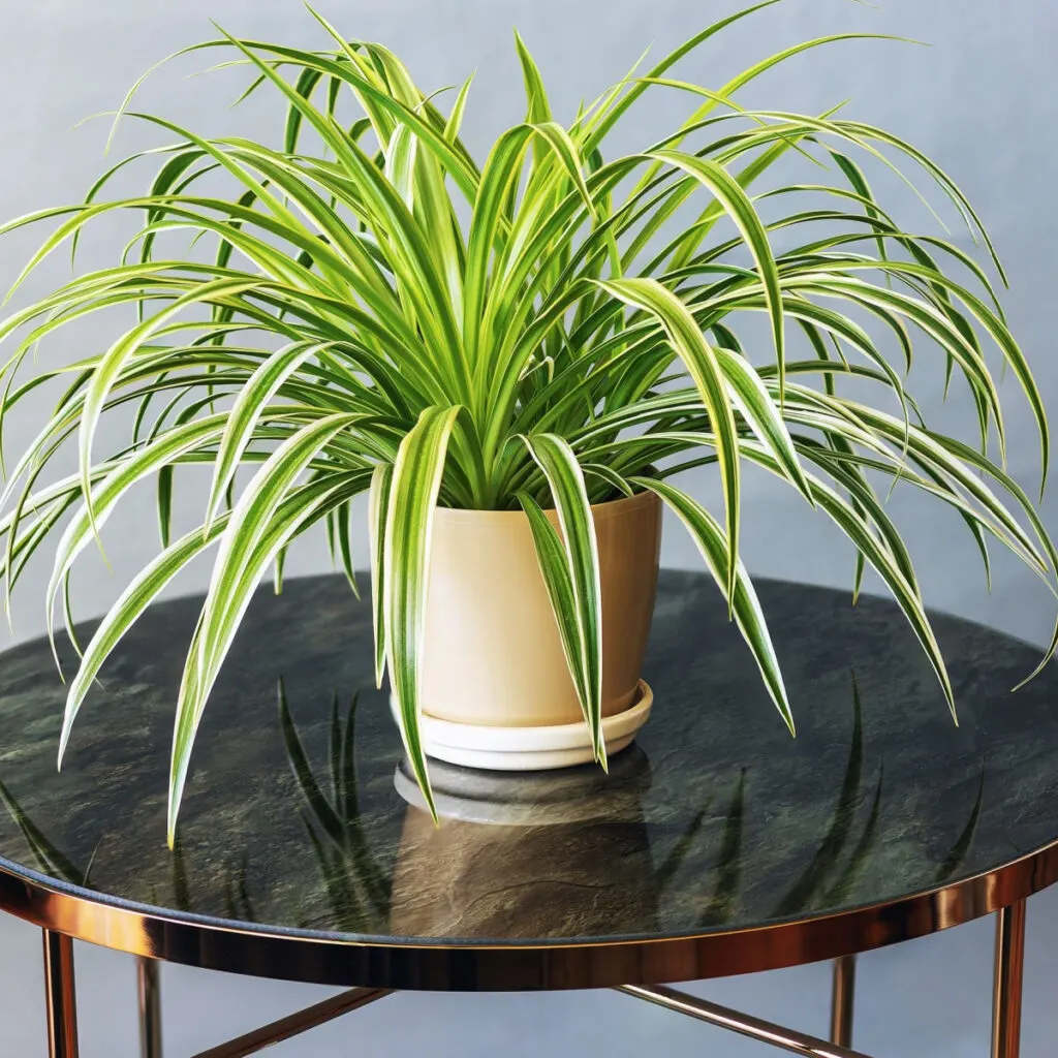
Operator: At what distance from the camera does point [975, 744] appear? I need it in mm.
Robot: About 1203 millimetres
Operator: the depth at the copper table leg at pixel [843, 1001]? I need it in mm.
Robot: About 1661 millimetres
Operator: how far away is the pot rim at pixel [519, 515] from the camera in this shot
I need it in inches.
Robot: About 44 inches
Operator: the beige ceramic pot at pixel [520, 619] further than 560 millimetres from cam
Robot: Yes
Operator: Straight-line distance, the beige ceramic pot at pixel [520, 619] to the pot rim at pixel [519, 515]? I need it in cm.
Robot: About 6 centimetres
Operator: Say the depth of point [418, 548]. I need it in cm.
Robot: About 103 centimetres
